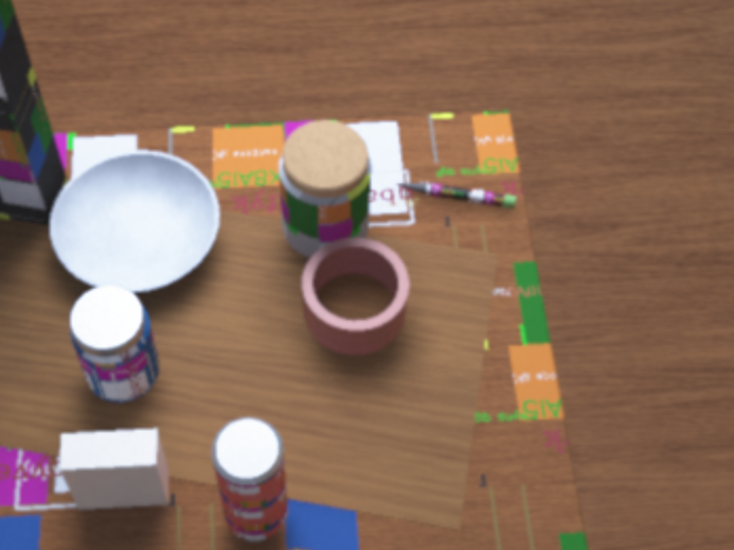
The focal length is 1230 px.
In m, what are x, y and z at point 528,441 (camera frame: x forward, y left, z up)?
(1.066, -0.137, -0.142)

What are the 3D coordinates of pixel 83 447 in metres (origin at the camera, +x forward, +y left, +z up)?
(0.956, 0.221, -0.134)

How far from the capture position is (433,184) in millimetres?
1185

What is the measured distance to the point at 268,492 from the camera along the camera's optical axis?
3.041 ft

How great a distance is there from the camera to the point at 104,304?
1006 millimetres

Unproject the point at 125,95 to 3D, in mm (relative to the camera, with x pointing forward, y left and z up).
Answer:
(2284, 452, 335)

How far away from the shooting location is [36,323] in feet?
3.636

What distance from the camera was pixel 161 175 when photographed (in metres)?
1.175

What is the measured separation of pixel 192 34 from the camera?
2364mm

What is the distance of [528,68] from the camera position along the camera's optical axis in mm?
2342

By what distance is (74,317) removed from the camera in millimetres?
999

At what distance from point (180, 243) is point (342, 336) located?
191 millimetres

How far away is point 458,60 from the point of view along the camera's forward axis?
2.349m
